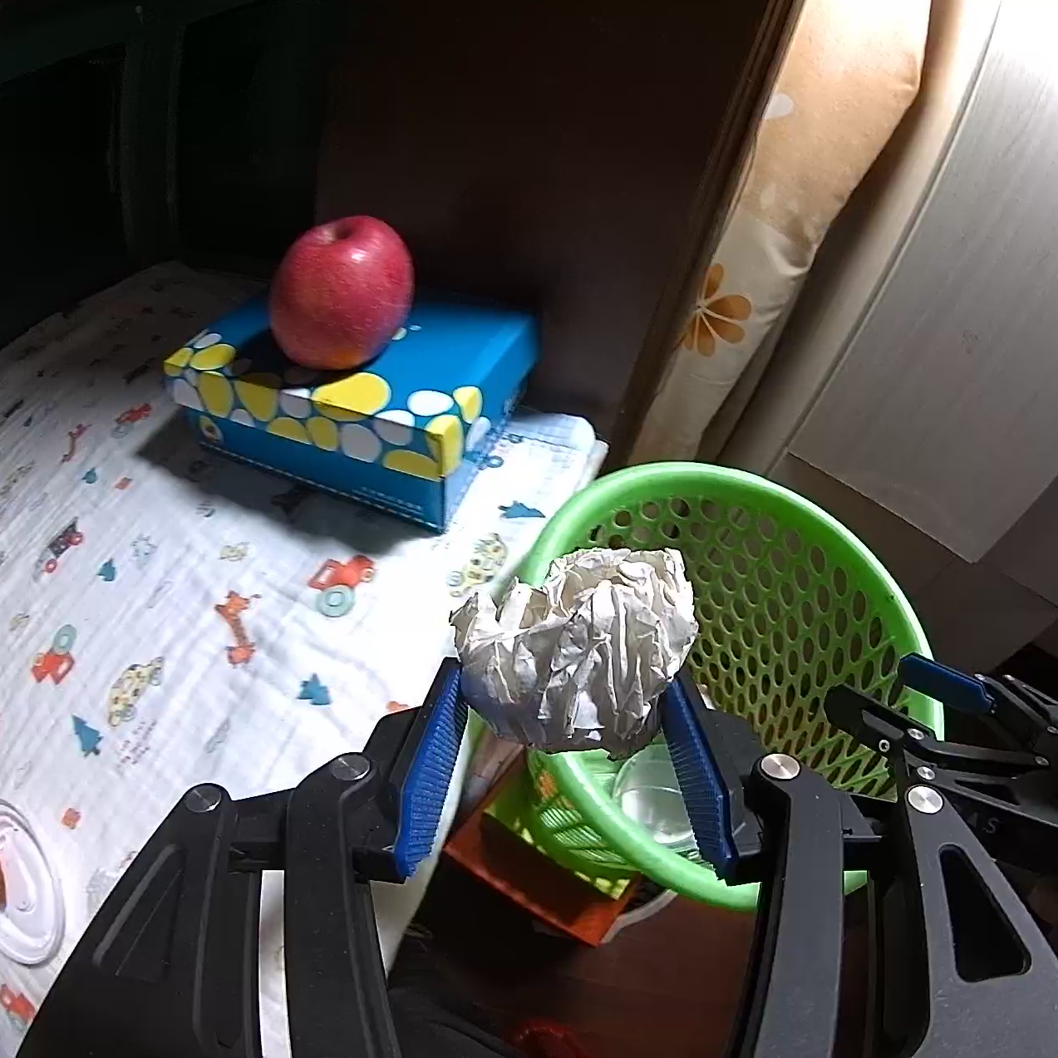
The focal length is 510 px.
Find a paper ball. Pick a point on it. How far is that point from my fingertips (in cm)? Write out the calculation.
Where the fingertips would meet: pixel (558, 676), depth ≈ 13.1 cm
Paper ball: pixel (578, 642), depth ≈ 10.1 cm
Forward = object depth - fingertip depth = 10.1 - 13.1 = -3.0 cm
Right of the fingertips ≈ 0.4 cm
Down from the fingertips ≈ -1.5 cm
Total distance = √(forward² + right² + down²) = √((-3.0)² + 0.4² + (-1.5)²) = 3.4 cm
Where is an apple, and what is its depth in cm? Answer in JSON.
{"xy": [340, 289], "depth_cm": 21.9}
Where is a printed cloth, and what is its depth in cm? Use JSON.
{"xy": [145, 577], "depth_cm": 24.6}
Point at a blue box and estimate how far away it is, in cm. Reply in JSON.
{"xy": [362, 410], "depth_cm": 24.4}
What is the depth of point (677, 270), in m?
0.299
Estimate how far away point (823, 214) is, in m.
0.446
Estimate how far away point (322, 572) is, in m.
0.276
